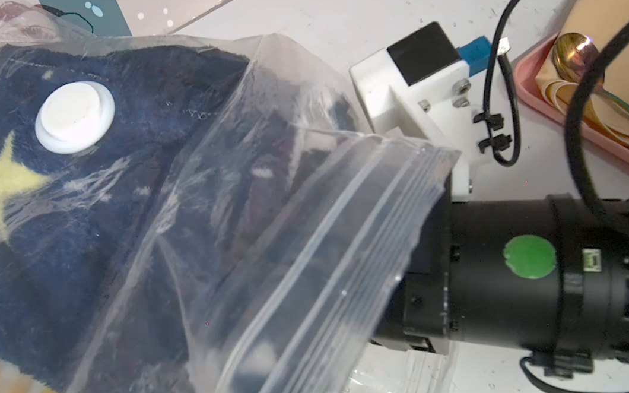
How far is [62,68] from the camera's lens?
0.815 ft

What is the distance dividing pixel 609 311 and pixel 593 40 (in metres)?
0.366

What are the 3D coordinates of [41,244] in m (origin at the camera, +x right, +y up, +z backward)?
(-0.142, -0.023, -0.181)

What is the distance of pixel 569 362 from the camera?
6.58 inches

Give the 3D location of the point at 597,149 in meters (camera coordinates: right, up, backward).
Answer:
(0.225, 0.034, -0.408)

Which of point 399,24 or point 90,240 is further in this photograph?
point 399,24

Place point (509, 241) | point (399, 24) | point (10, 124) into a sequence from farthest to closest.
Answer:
point (399, 24)
point (10, 124)
point (509, 241)

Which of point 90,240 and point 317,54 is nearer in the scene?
point 90,240

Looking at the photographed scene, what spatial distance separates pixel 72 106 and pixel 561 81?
406mm

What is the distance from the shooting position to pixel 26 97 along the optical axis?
0.235 m

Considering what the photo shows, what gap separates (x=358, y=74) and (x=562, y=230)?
0.353ft

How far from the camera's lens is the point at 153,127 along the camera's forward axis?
21.9cm

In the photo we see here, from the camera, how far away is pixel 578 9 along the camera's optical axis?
47.2 centimetres

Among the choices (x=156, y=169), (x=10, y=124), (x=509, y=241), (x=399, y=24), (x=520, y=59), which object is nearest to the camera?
(x=509, y=241)

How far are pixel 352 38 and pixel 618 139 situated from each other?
0.257 meters

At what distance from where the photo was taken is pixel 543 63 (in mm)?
447

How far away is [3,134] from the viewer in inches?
8.69

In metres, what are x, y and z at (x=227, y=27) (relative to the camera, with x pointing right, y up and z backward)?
(-0.116, 0.205, -0.525)

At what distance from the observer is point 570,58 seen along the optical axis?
43.9 centimetres

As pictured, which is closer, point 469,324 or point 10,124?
point 469,324

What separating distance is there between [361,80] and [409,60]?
22 mm

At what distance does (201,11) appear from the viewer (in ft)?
1.905

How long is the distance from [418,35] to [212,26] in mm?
391
